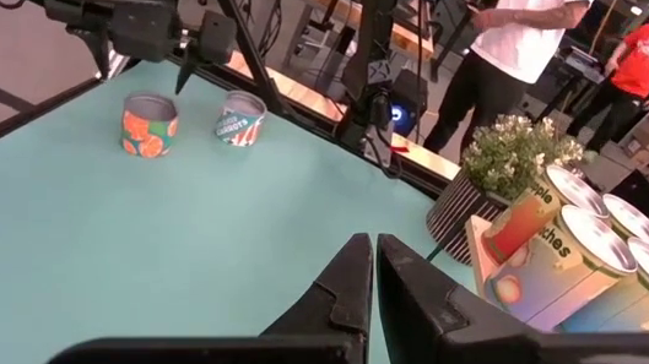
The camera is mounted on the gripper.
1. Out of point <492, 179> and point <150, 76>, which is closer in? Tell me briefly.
It looks like point <492, 179> is nearer.
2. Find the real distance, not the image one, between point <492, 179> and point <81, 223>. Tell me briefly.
Estimated: 19.5 in.
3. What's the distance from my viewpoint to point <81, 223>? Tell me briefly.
Roughly 16.2 in.
